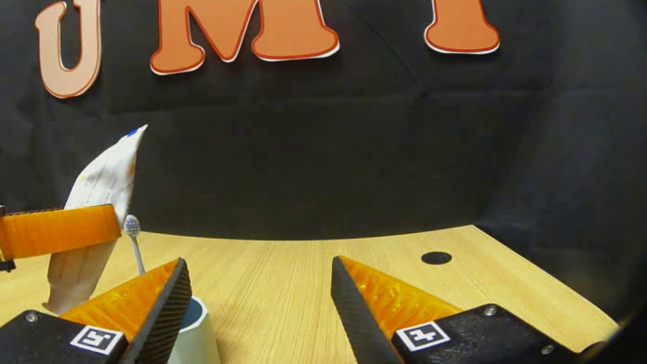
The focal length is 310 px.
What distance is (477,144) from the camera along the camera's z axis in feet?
1.691

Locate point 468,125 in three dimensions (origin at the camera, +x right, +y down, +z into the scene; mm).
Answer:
(275, -104, 503)

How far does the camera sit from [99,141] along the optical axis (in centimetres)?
57.4

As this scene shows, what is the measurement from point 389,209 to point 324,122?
232 mm

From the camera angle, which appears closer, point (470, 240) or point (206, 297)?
point (206, 297)

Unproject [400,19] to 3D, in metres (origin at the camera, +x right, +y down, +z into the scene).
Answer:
(0.151, -0.306, 0.438)

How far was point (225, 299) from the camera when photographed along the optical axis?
388 mm

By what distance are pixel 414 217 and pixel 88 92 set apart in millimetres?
818

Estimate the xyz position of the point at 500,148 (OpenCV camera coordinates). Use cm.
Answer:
(35.5, -5.6, 51.3)

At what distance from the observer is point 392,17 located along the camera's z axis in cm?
43.7

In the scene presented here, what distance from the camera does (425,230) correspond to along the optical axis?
0.600m

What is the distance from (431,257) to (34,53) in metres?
1.179

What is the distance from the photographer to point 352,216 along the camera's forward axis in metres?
0.595

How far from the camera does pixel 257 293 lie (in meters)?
0.410

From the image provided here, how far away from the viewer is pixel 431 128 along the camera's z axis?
0.513 m

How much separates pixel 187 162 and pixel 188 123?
95 mm

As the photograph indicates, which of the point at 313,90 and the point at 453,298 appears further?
the point at 313,90

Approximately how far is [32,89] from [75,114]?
268 millimetres

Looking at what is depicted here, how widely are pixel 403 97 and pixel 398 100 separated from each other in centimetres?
1.2

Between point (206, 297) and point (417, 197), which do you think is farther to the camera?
point (417, 197)

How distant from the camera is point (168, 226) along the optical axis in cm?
63.6
